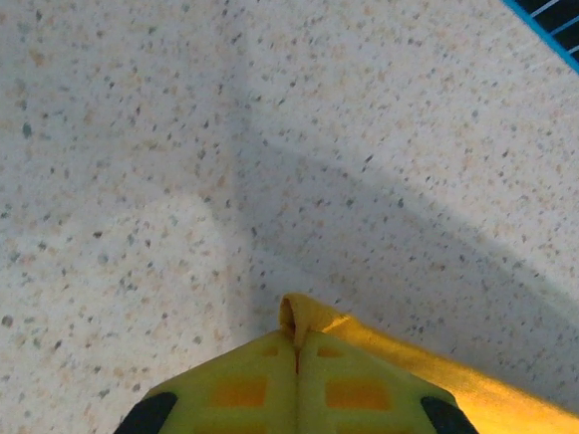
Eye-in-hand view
(1) how far away is the spot at pixel x=479, y=282 from the camera in this shot
Use inches. Tell me briefly.
Solution: 7.8 inches.
(2) If I'm looking through this camera, how far away is the spot at pixel x=49, y=399, in inches? Tell me briefly.
Solution: Somewhere near 5.2 inches.
(3) Say how far the spot at pixel x=473, y=177 is from the spot at pixel x=479, y=282. Use inches. Tell me briefly.
Solution: My estimate is 2.1 inches.
(4) Which is the closer of the two, the spot at pixel x=191, y=196 or the spot at pixel x=478, y=256? Tell me briefly.
Solution: That would be the spot at pixel x=191, y=196.
(5) Going by depth from the camera, is the spot at pixel x=551, y=309 the nearer one relative to the spot at pixel x=287, y=266?
Solution: no
